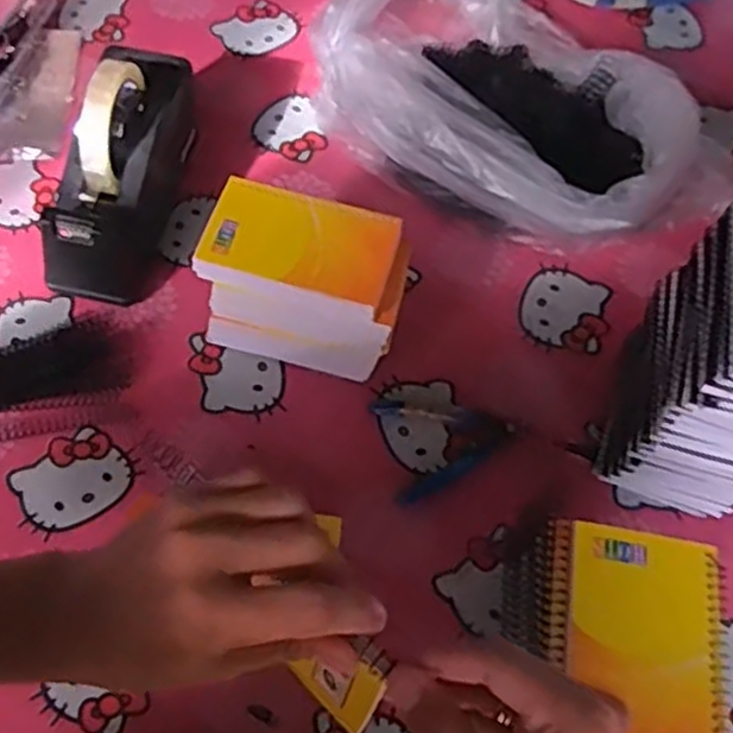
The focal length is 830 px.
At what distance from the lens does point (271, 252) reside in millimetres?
581

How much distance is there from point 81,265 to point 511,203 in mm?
347

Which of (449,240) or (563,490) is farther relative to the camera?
(449,240)

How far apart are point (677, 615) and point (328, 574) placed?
0.24 metres

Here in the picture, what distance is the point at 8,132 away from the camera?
2.717 feet

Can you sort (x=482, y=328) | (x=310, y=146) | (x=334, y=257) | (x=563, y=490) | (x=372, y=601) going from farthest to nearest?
(x=310, y=146), (x=482, y=328), (x=563, y=490), (x=334, y=257), (x=372, y=601)

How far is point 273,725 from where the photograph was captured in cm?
52.8

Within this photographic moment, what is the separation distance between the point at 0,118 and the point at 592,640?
73.0 cm

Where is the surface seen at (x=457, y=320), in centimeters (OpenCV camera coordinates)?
(7.5, -3.8, 70.6)

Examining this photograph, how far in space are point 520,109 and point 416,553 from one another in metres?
0.41

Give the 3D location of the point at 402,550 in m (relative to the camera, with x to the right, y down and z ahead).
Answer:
(0.025, 0.134, 0.603)

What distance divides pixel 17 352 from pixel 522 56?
552 mm

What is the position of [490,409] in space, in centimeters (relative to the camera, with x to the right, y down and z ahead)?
(9.6, 3.5, 66.7)

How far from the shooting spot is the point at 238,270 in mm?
573

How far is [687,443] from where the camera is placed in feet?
1.86

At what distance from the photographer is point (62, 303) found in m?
0.67

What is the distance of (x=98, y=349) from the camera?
65.3 cm

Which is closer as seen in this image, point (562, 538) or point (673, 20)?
point (562, 538)

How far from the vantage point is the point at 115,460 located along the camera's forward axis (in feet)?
1.99

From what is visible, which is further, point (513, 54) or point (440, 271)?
point (513, 54)

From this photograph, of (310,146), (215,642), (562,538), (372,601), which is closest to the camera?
(215,642)

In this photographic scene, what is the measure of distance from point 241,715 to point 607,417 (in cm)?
35.7

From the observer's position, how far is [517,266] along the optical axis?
0.74 meters
